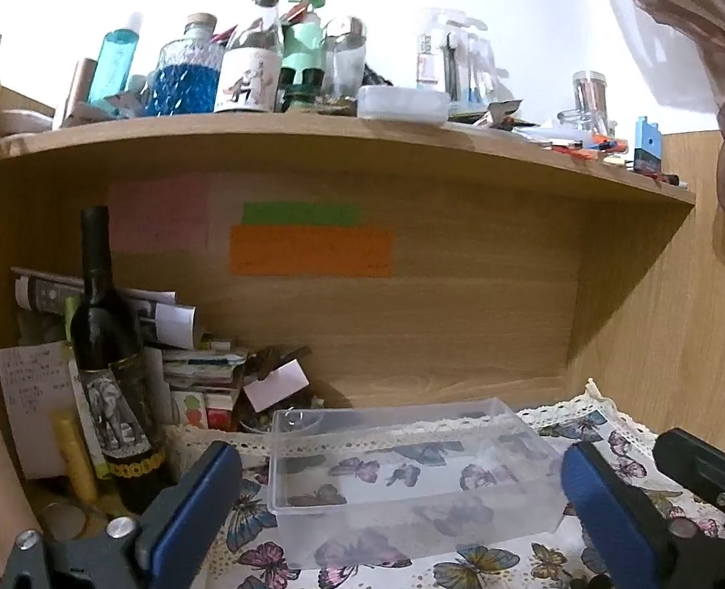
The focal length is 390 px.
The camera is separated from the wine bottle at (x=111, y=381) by 27.7 centimetres.
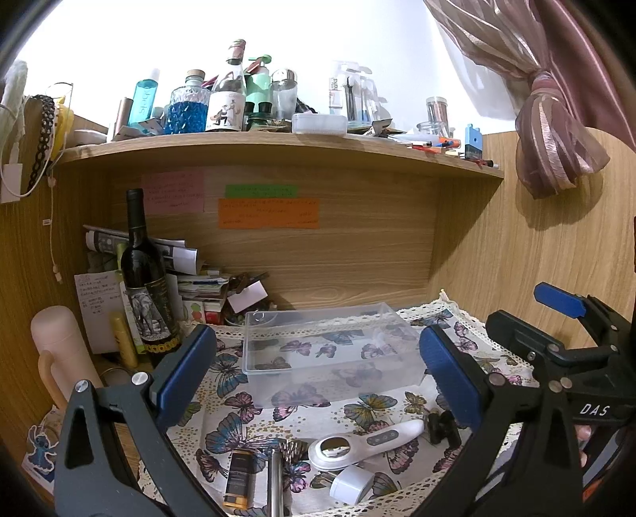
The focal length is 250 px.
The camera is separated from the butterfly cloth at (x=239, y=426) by 23.9 centimetres.
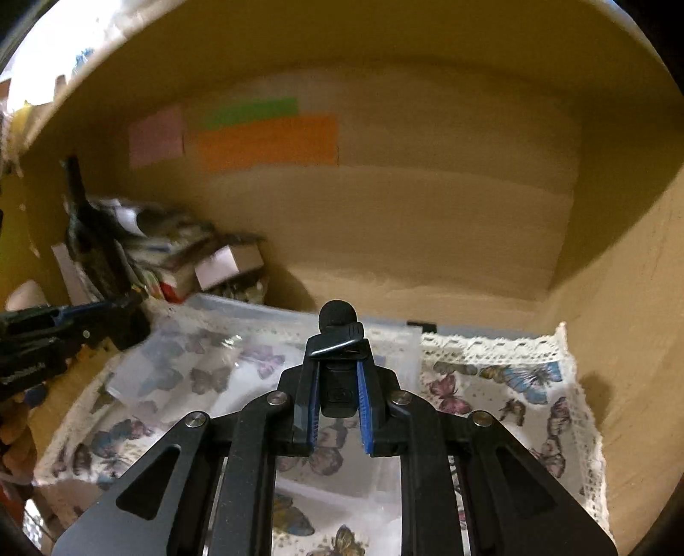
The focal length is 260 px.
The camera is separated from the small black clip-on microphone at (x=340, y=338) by 10.5 centimetres.
